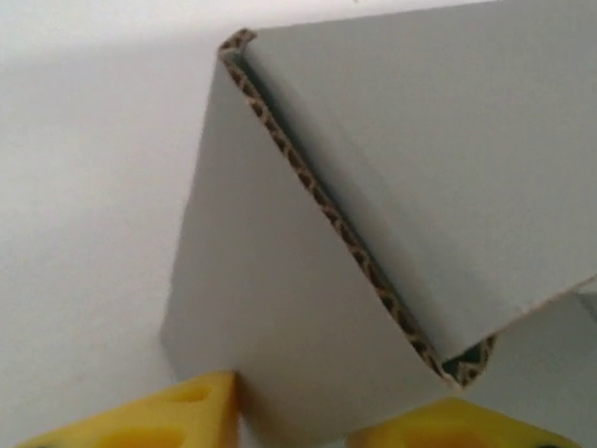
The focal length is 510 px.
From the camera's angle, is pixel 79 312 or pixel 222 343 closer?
pixel 222 343

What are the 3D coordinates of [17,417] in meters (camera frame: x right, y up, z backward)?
(-0.066, -0.046, -0.118)

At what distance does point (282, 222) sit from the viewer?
0.220ft

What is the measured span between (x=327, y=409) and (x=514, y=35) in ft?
0.22

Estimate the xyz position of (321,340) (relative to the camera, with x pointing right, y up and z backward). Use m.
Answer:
(0.003, -0.015, -0.068)

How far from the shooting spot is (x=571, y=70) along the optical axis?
83 mm

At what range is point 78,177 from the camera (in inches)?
5.72

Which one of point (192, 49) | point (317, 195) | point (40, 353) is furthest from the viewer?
point (192, 49)

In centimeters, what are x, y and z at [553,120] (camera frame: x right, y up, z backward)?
(3.7, 1.5, -7.5)

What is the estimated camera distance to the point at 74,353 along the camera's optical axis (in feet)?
0.42

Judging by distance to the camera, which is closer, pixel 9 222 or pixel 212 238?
pixel 212 238

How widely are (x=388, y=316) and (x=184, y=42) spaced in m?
0.15

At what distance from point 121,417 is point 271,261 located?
0.03 m

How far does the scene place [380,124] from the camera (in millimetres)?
64

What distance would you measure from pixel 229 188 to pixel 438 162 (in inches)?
1.17

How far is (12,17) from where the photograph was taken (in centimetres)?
15.7

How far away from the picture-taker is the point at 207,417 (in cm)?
7.3

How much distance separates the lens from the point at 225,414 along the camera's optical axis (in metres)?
0.08

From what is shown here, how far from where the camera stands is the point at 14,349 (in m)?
0.12

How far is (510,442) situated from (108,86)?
14.8 centimetres

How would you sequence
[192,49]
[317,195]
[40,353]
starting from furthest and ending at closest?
[192,49], [40,353], [317,195]

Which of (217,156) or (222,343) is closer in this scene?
(217,156)

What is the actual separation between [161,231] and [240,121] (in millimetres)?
90
